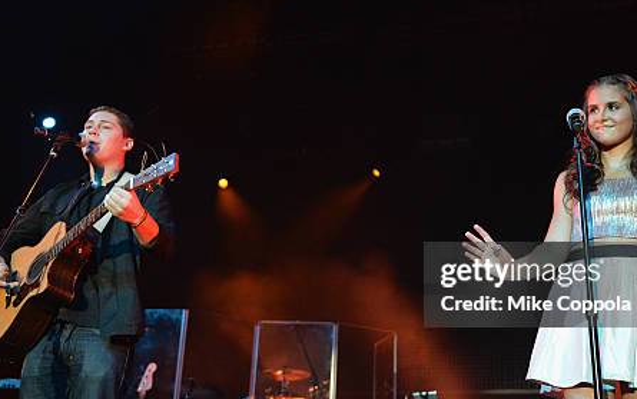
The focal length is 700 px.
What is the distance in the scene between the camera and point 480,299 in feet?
34.1

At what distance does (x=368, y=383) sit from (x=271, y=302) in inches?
69.6

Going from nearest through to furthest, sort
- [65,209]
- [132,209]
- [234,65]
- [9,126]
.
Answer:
1. [132,209]
2. [65,209]
3. [9,126]
4. [234,65]

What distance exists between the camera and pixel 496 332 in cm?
892

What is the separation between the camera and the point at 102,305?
2907mm

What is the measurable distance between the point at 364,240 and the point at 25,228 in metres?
6.78

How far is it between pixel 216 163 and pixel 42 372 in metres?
7.17

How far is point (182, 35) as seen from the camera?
728 centimetres

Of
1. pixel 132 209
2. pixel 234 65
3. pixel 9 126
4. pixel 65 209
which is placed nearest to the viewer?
pixel 132 209

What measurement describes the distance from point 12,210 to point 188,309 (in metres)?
2.94

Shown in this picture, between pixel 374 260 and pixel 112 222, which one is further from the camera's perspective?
pixel 374 260

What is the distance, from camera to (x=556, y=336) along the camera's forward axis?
2340mm

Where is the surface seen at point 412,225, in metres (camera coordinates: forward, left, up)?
(9.62, -1.31, -0.36)

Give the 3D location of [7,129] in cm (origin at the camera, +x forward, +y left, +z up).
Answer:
(673, 294, 67)

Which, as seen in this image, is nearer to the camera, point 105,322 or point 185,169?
point 105,322

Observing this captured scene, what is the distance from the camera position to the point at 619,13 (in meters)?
6.83

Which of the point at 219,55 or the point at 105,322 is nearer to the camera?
the point at 105,322

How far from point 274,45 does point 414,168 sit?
2894mm

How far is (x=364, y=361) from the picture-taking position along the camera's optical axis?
9.53 meters

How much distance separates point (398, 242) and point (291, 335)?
6.36 feet

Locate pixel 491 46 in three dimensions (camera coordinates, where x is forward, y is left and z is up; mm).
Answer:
(7471, -1875, 1658)

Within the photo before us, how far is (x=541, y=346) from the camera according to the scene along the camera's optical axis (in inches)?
93.5

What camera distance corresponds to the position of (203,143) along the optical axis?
9403 mm
